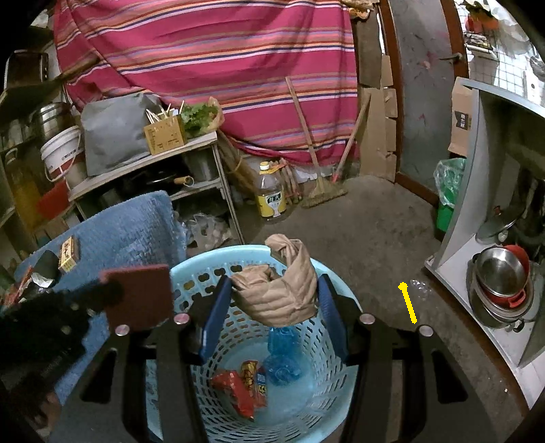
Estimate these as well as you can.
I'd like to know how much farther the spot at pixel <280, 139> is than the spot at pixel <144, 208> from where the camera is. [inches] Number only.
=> 30.8
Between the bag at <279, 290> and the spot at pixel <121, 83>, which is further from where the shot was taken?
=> spot at pixel <121, 83>
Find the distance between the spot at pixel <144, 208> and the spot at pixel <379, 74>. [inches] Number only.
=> 60.5
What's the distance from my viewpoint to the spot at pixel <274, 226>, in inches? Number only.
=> 44.3
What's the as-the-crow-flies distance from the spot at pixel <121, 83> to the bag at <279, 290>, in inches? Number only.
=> 50.6
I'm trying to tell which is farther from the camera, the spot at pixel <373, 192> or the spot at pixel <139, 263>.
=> spot at pixel <373, 192>
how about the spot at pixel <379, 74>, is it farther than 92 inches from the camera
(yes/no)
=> no
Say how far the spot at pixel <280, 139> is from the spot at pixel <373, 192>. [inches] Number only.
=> 27.6
